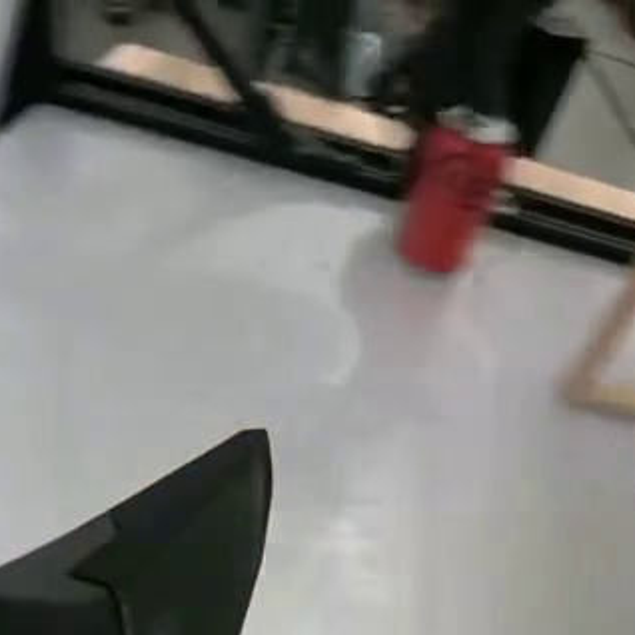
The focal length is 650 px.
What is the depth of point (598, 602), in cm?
35.5
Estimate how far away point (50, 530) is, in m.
0.30
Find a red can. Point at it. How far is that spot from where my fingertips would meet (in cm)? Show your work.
Where the fingertips would meet: pixel (453, 470), depth ≈ 10.9 cm
Red can: pixel (466, 150), depth ≈ 46.5 cm
Forward = object depth − fingertip depth = 46.5 − 10.9 = 35.6 cm
Right of the fingertips ≈ 4.4 cm
Down from the fingertips ≈ -16.7 cm
Distance = √(forward² + right² + down²) = √(35.6² + 4.4² + (-16.7)²) = 39.6 cm
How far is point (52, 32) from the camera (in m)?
0.56
